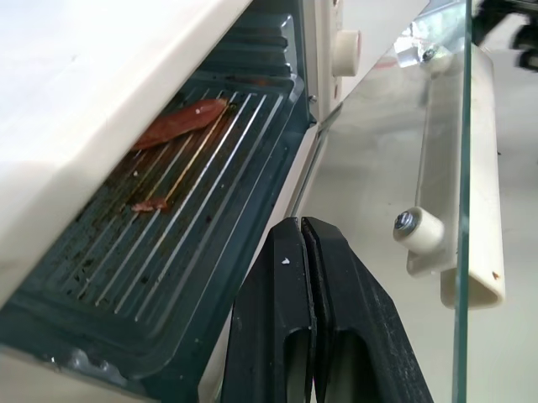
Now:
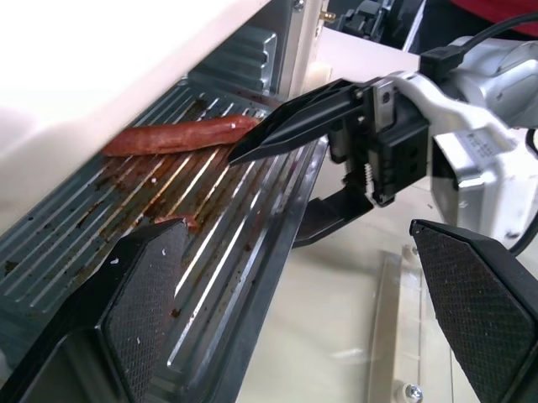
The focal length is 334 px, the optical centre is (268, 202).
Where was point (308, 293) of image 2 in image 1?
hidden
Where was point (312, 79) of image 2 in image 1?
[340, 49]
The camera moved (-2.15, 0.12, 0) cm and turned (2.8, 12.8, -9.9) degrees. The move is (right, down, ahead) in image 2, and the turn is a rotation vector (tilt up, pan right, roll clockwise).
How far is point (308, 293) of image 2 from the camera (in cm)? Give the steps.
Match in image 1: hidden, so can't triangulate
Depth ≈ 24.5 cm
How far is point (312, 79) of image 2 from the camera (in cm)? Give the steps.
Match in image 1: (340, 49)
Lens distortion: small
Without the rotation = (340, 49) rotated by (-2.8, -12.8, 9.9) degrees = (286, 80)
Shift in x = 286 - 312 = -26 px
Pixels from centre = 286 - 268 = 18 px
Depth = (focal length · move right - pixels from centre · move ahead) / shift = (334 · (-2.15) - 18 · 0) / (-26) = (-718.1 - 0) / (-26) = -718.1 / (-26) = 27.6 cm
